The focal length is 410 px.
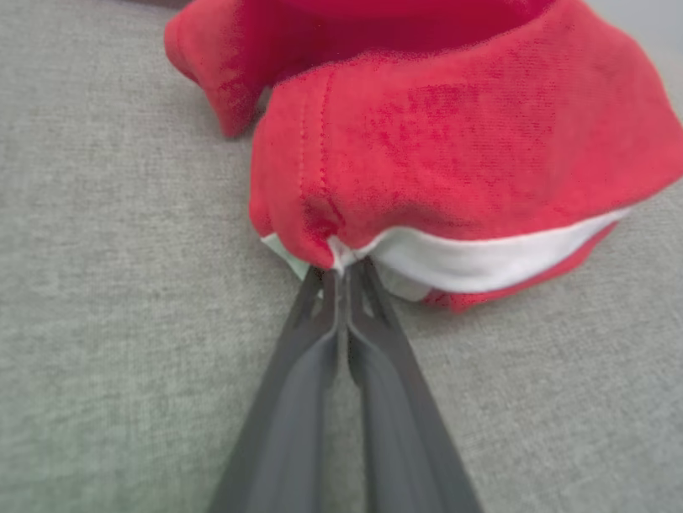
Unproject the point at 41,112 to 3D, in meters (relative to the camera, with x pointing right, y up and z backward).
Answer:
(-0.091, 0.044, -0.123)

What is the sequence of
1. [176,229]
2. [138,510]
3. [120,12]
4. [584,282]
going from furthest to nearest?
[120,12] → [584,282] → [176,229] → [138,510]

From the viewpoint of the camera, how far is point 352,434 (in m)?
0.089

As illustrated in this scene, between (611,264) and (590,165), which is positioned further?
(611,264)

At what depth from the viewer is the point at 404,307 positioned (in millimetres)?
110

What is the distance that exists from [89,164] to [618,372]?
0.161 meters

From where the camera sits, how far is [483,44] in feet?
0.266

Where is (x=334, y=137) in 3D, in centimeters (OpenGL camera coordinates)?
(-0.1, 2.5, -8.6)

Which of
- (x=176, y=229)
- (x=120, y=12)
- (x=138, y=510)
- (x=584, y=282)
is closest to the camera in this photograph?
(x=138, y=510)

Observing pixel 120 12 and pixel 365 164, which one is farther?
pixel 120 12

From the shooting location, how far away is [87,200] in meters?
0.108

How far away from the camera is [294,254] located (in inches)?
3.82

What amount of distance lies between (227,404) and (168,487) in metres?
0.017

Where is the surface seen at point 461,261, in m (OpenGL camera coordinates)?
(0.027, -0.001, -0.090)

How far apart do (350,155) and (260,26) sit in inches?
1.90

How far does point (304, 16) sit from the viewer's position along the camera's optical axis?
9.8 centimetres

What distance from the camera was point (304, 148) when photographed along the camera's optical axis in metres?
0.088

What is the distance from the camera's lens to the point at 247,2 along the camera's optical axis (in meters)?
0.097

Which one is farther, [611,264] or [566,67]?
[611,264]

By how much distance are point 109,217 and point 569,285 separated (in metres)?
0.136

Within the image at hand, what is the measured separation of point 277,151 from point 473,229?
4.6 cm

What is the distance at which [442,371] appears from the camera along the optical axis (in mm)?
103
